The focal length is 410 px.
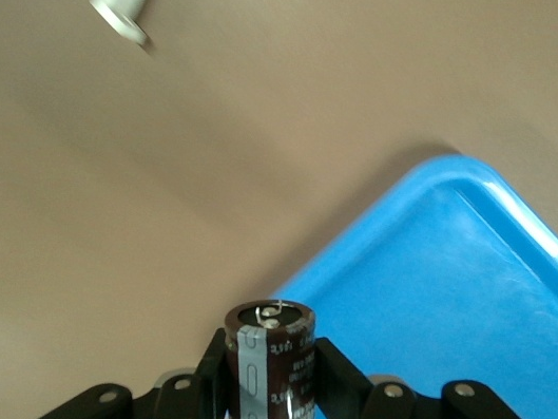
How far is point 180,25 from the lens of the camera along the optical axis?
0.29 metres

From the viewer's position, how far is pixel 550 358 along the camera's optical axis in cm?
28.2

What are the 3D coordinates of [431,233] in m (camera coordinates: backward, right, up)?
(-0.283, 0.108, -0.017)

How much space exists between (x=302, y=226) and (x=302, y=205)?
0.052ft

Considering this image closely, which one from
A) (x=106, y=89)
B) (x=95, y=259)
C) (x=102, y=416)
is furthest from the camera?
(x=95, y=259)

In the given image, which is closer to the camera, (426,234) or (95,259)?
(426,234)

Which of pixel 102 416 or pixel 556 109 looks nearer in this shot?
pixel 102 416

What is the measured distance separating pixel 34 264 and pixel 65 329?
6.3 centimetres

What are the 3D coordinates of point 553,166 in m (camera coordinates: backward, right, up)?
(-0.260, 0.182, 0.029)

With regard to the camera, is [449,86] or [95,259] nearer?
[449,86]

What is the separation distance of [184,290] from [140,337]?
6.1 cm

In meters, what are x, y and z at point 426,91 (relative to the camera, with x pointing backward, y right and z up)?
(-0.268, 0.099, 0.079)

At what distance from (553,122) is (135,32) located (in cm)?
28.9

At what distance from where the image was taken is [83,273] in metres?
0.35

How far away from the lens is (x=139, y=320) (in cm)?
34.6

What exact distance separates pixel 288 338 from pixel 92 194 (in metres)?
0.26

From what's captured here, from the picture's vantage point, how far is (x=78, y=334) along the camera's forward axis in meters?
0.36

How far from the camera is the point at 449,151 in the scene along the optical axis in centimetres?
27.2

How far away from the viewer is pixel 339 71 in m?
0.28

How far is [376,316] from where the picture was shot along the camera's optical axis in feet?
0.99

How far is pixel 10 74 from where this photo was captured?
12.83 inches

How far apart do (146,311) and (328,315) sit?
0.497 feet

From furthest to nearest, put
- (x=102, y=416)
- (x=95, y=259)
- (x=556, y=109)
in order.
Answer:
(x=95, y=259), (x=556, y=109), (x=102, y=416)
